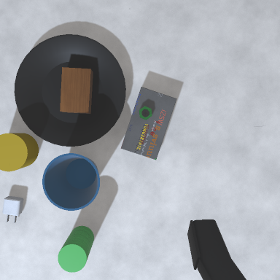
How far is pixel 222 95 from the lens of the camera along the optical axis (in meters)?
0.49

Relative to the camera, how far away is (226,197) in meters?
0.50

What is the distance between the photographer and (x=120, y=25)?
48.4cm

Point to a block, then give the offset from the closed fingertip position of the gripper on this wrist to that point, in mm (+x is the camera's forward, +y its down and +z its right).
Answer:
(76, 90), offset (335, -116, -79)

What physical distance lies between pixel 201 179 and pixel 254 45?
242 millimetres

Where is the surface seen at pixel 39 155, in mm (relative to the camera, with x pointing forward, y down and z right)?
(489, 27, -171)

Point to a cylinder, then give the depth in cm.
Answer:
(76,249), 41.5 cm

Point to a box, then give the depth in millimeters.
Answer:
(151, 128), 466 millimeters

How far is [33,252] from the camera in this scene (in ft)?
1.62

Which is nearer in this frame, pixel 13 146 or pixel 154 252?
pixel 13 146

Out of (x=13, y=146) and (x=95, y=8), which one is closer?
(x=13, y=146)

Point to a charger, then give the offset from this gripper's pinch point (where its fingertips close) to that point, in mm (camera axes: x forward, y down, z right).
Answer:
(12,206), offset (350, 73, -187)

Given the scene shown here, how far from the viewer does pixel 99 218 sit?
1.624 ft

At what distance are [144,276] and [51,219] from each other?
0.19m

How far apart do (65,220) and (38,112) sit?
190 mm

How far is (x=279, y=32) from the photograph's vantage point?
0.49m

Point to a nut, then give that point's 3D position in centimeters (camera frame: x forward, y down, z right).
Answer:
(147, 109), at (45.5, -4.9, 1.2)

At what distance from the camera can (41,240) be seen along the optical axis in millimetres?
494

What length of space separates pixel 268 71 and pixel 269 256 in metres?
0.32

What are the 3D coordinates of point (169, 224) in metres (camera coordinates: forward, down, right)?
(0.498, 0.145, 0.051)

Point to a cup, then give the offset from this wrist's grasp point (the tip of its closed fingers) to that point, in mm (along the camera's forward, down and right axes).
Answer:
(71, 181), offset (366, 34, -94)

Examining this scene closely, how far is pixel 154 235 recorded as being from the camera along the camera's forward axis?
1.635ft
